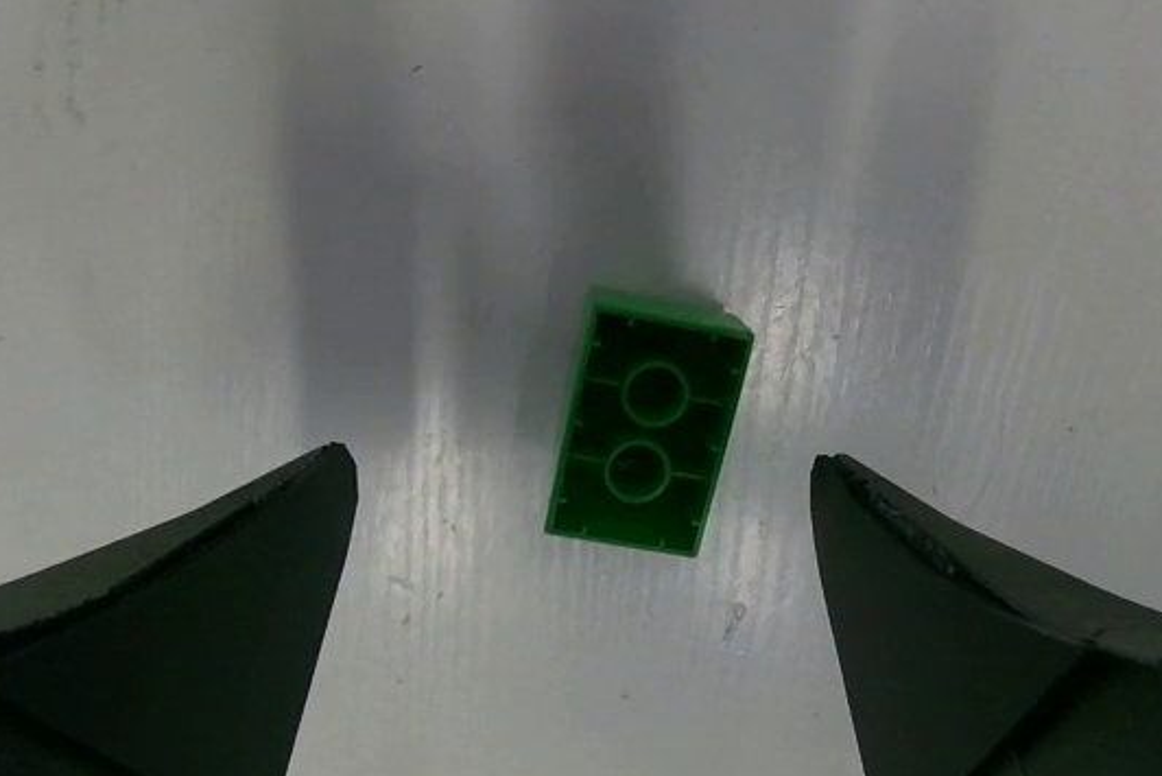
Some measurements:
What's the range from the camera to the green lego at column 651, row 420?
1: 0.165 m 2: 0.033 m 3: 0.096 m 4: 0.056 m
1
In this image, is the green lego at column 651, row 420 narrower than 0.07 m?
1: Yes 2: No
1
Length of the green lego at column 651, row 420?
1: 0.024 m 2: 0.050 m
2
